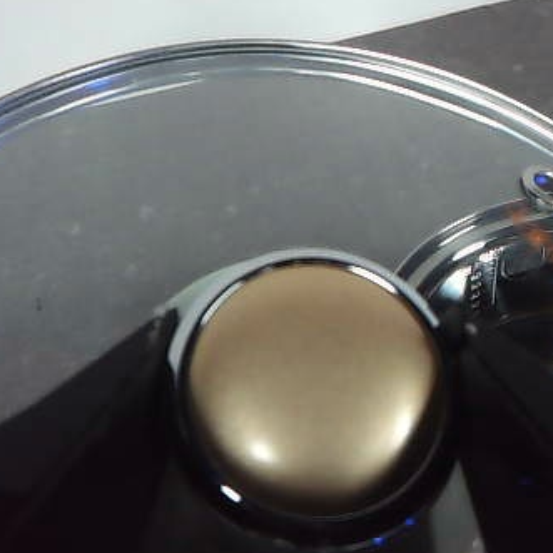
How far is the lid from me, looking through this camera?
about 11 centimeters
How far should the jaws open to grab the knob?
about 4 centimeters
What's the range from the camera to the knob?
about 10 centimeters
